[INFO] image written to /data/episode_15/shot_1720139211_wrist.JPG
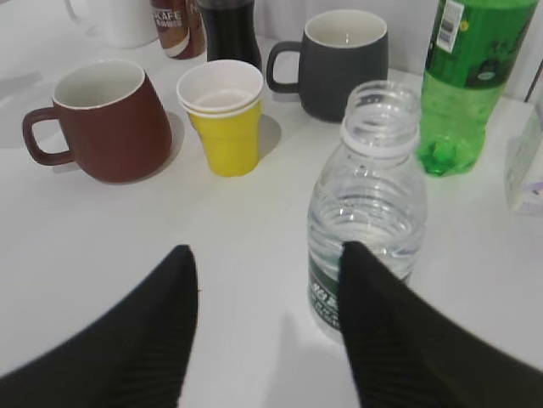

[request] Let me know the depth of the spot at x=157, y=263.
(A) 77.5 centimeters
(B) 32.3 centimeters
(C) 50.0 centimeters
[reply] B
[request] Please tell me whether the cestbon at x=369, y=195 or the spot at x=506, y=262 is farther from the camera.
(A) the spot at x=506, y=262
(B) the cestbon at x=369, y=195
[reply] A
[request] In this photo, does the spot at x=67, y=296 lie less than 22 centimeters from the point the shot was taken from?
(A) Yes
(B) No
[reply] B
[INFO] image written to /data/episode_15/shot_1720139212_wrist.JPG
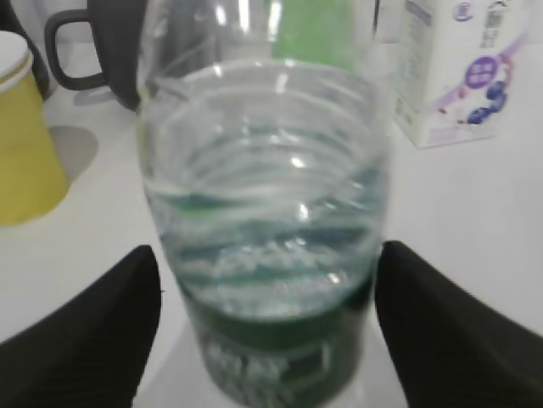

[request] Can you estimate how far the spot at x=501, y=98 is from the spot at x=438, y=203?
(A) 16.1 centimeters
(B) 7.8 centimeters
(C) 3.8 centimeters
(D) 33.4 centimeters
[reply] B
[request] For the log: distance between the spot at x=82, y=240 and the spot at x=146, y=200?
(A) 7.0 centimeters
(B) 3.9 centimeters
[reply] B
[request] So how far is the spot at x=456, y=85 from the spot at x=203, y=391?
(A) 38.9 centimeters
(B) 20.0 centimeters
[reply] B
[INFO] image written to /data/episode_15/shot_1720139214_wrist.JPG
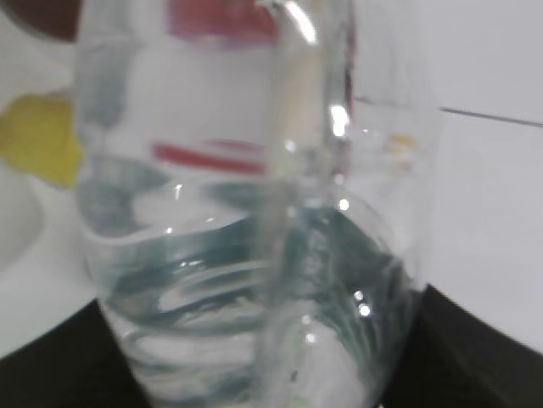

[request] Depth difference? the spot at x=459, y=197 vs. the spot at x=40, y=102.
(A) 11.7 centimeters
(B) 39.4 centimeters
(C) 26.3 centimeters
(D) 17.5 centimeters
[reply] A
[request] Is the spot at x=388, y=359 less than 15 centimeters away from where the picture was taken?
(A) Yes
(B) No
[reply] A
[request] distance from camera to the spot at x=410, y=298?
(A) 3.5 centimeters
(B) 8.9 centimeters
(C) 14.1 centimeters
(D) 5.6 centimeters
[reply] B
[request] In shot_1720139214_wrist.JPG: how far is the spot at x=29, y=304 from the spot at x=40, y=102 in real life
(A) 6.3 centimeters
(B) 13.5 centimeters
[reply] B
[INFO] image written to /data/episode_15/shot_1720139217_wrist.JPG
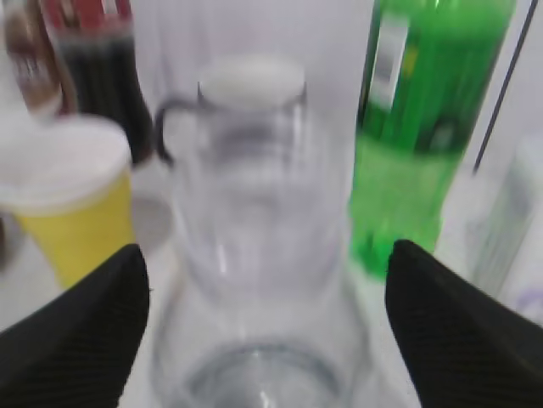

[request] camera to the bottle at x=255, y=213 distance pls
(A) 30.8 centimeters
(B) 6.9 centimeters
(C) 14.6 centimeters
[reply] A
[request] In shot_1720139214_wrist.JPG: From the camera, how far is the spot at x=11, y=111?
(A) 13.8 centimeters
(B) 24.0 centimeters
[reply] B
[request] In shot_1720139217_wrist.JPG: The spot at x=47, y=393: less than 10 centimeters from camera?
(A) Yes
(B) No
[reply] A
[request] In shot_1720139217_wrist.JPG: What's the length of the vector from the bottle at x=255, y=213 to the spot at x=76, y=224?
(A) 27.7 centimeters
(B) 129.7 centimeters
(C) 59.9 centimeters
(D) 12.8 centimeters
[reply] D
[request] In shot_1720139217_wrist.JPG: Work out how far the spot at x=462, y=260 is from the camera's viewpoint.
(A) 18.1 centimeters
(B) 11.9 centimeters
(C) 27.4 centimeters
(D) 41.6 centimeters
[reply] C
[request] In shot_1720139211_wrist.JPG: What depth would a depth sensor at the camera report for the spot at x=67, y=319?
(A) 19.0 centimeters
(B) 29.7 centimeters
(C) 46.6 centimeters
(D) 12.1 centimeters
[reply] B
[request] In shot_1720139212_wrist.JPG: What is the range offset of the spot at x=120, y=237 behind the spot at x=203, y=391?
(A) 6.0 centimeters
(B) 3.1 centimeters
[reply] A
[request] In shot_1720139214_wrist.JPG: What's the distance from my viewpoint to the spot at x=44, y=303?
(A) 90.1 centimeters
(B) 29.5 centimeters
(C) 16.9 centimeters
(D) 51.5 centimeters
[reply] B
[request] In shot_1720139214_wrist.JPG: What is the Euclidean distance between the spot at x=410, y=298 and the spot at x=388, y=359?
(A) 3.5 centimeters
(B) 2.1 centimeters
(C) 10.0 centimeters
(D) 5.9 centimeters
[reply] B
